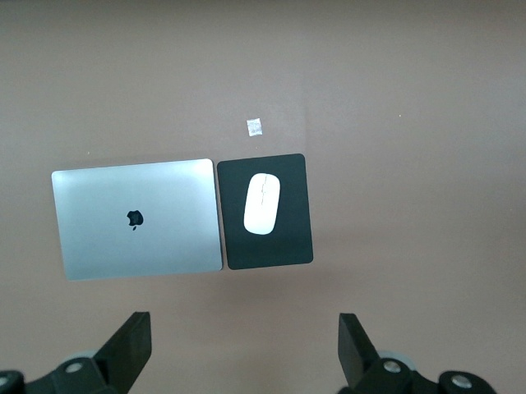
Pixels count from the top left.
The real width of the mouse is roughly 6 centimetres.
In real life, the mouse is about 11 centimetres long.
Along the camera's viewing axis, the small tag is 58 centimetres out.
Along the camera's viewing axis, the mouse is 59 centimetres out.
